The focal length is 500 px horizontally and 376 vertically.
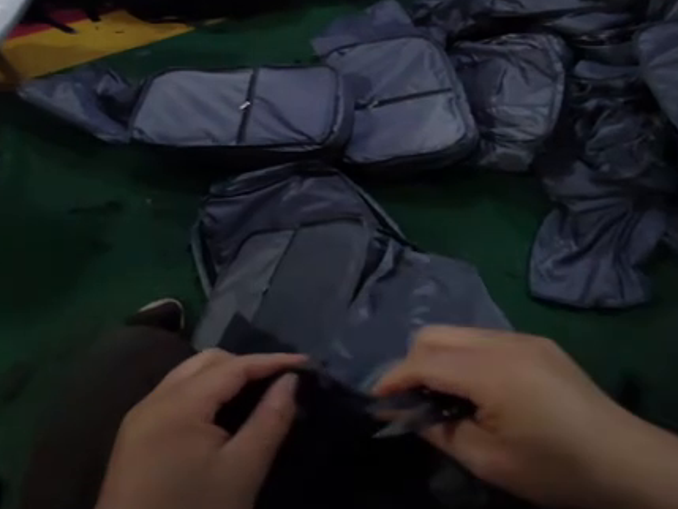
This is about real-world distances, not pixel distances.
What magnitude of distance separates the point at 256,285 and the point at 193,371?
55.2 cm

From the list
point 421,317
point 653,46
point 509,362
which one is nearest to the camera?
point 509,362

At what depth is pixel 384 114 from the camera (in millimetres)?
1139

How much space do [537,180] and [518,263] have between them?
0.871ft

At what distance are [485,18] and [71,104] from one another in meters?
1.19

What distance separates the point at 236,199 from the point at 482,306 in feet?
2.28

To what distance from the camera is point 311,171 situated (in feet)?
3.47

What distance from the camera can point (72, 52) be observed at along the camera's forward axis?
1412mm

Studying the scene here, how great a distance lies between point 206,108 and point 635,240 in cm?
105.2

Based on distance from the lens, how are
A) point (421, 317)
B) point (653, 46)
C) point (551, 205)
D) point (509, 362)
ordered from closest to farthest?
point (509, 362), point (421, 317), point (653, 46), point (551, 205)

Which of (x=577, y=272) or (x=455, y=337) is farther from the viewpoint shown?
(x=577, y=272)

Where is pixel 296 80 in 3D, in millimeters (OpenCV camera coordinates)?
(-106, -539, 1106)

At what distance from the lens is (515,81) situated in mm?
1093

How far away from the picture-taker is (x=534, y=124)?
40.84 inches

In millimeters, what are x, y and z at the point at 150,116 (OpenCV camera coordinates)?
(-438, -413, 1109)

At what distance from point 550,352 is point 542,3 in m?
1.25

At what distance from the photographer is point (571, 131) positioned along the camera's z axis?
1.17 m

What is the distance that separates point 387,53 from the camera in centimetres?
115.0

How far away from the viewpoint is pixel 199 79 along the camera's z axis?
114.5cm

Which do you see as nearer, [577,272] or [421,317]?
[421,317]

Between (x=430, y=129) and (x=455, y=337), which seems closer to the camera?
(x=455, y=337)

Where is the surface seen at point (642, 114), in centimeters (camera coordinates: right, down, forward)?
(71.4, -42.1, 106.8)

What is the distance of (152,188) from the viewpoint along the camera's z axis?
1097 millimetres
